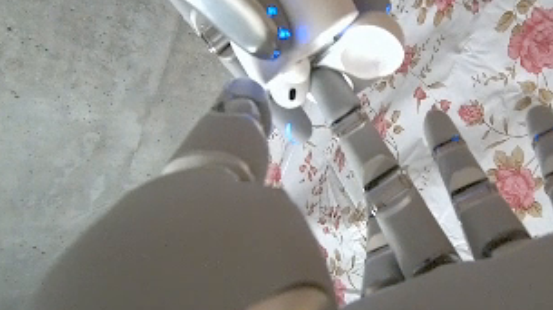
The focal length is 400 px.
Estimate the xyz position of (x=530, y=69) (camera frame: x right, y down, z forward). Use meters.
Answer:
(0.327, -0.104, 0.461)

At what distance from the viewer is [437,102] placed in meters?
0.585

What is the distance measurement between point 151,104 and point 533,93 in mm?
815

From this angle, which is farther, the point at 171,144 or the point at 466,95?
the point at 171,144

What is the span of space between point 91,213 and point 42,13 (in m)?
0.462

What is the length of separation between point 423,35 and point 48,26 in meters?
0.663

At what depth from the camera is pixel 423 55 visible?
2.047 ft

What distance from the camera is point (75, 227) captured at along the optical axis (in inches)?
44.90

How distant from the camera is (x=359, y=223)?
693 mm

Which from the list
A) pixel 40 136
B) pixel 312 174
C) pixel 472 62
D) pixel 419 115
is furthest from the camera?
pixel 40 136

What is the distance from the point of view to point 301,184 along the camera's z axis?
90.7 centimetres

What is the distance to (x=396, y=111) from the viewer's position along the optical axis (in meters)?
0.667

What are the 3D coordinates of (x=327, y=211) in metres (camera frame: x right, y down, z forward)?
(0.102, 0.100, 0.783)

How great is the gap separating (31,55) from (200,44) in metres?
0.286

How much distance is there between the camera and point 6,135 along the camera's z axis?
0.947 m

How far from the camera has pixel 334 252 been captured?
76.4 centimetres

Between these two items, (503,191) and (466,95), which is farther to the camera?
(466,95)
